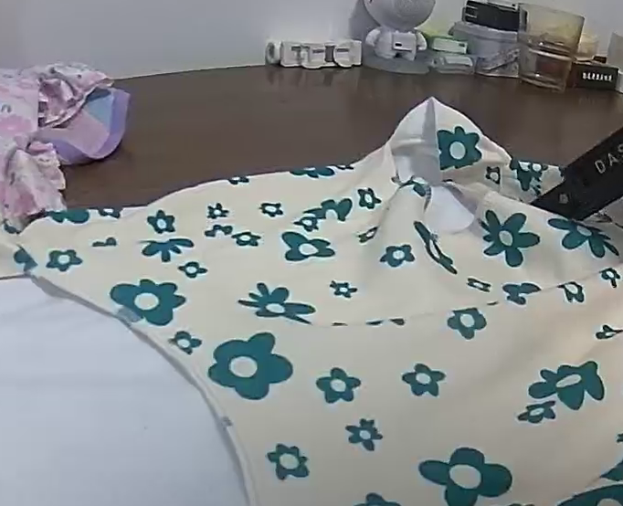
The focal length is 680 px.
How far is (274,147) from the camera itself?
498 mm

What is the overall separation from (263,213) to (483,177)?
0.142 m

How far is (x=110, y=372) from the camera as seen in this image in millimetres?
237

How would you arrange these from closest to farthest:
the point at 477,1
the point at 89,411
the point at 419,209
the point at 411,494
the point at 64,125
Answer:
1. the point at 411,494
2. the point at 89,411
3. the point at 419,209
4. the point at 64,125
5. the point at 477,1

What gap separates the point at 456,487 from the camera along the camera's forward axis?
197 millimetres

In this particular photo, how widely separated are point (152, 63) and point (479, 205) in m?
0.502

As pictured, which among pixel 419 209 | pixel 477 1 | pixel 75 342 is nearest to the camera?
pixel 75 342

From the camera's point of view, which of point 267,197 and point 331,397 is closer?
point 331,397

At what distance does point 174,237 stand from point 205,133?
22.1cm

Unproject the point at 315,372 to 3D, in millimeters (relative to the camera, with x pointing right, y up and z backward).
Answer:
(2, -43, -242)

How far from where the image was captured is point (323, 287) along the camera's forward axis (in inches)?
11.71

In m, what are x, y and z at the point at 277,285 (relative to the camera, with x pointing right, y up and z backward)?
(-0.015, -0.014, -0.295)

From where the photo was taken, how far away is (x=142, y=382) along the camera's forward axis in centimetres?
23.3

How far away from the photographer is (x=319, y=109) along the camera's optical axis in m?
0.612

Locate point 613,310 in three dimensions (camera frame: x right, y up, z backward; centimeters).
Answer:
(13.9, -2.0, -29.2)

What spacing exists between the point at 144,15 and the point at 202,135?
0.293 meters

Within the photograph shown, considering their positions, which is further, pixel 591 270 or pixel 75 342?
pixel 591 270

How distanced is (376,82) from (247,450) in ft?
1.961

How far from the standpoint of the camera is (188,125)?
546 millimetres

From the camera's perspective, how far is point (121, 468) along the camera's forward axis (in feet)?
0.641

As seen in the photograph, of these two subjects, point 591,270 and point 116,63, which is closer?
point 591,270

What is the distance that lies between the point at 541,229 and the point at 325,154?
192mm

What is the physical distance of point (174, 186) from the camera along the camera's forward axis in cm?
41.7
